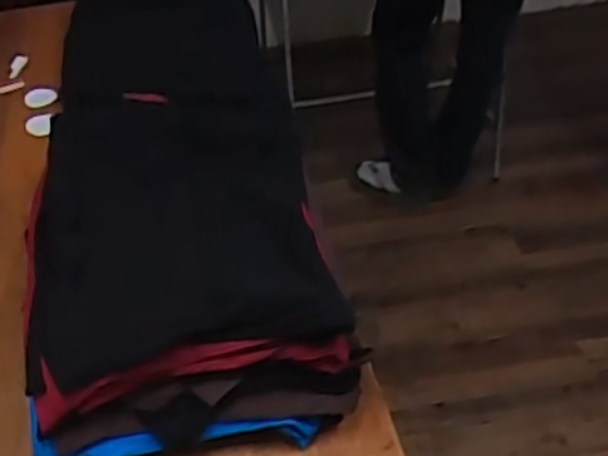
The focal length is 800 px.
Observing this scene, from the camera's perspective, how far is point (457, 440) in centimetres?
178.8

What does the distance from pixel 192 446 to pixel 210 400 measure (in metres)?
0.064

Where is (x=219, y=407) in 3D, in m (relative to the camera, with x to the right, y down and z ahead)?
(-0.087, 0.185, 0.799)

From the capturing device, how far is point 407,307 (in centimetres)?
203.3

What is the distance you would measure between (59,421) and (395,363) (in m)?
1.261

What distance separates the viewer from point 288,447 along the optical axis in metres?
0.837

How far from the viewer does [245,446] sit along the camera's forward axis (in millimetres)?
830

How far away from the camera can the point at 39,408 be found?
76.0 cm

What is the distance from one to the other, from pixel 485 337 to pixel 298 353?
1.297 m

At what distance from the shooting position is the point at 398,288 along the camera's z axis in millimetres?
2091

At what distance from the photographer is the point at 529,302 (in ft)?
6.894

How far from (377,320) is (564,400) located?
1.532 ft

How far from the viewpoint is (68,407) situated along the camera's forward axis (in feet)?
2.391

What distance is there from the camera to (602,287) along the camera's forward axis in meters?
2.131

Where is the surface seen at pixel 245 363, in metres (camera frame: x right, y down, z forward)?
(-0.059, 0.137, 0.788)

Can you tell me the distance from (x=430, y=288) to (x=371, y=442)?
4.221 feet

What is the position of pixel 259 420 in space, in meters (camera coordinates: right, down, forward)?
(-0.047, 0.201, 0.812)

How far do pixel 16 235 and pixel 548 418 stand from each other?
1.280 metres
